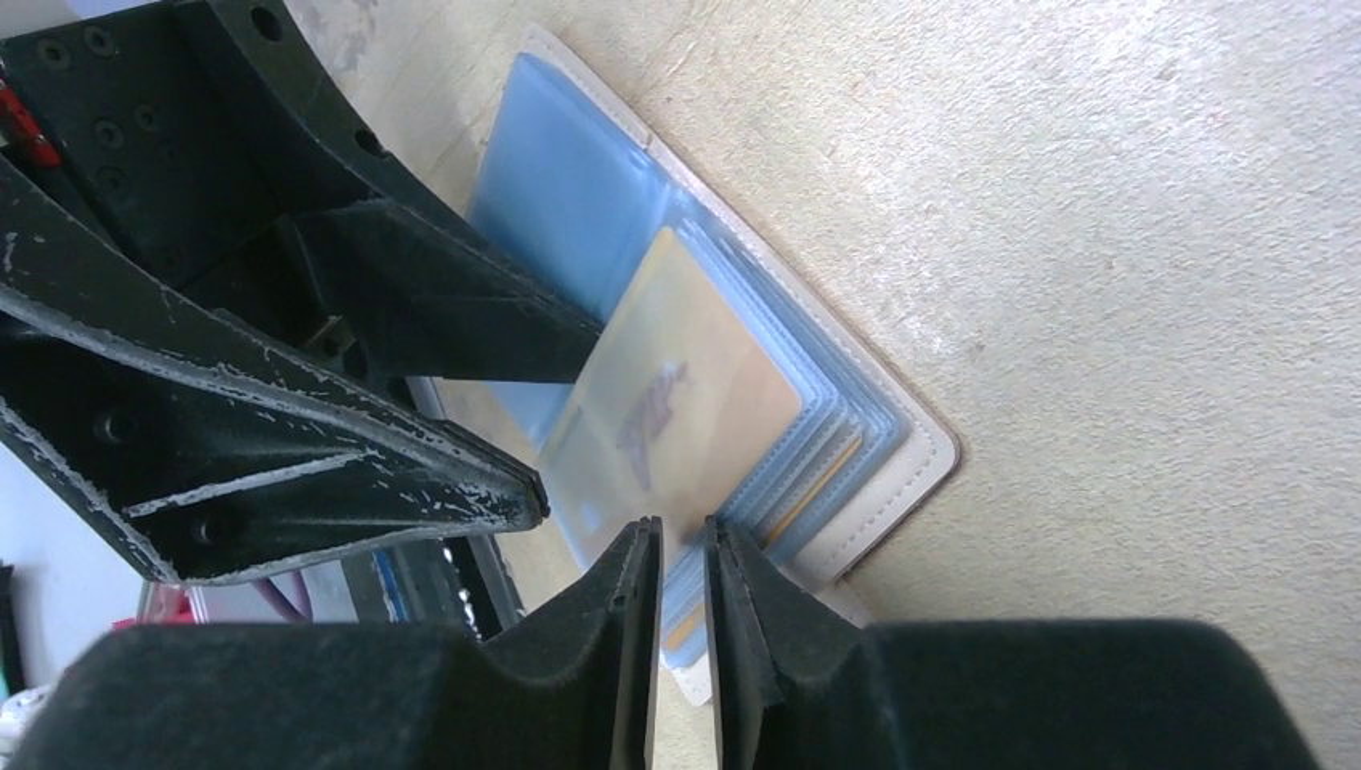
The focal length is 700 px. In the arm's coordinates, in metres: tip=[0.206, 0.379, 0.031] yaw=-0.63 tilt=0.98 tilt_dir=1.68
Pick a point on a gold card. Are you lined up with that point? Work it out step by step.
Gold card: at (682, 405)
Where the gripper would land if lowered vertically: (750, 542)
Offset right in the image ~ -0.012 m
Offset up in the image ~ 0.032 m
Image right, in the arm's axes = (cos(yaw), sin(yaw)) = (cos(-0.63), sin(-0.63)) = (0.808, -0.589)
Image up, in the arm's axes = (-sin(yaw), cos(yaw)) = (0.589, 0.808)
Move = offset right * image right + offset up * image up = -0.012 * (0.808, -0.589) + 0.032 * (0.589, 0.808) = (0.009, 0.033) m
Goal = tip + move = (0.206, 0.379) + (0.009, 0.033) = (0.215, 0.412) m
Distance to move = sqrt(0.009**2 + 0.033**2) = 0.034 m
Lined up (within 0.02 m)? 0.034 >= 0.02, so no
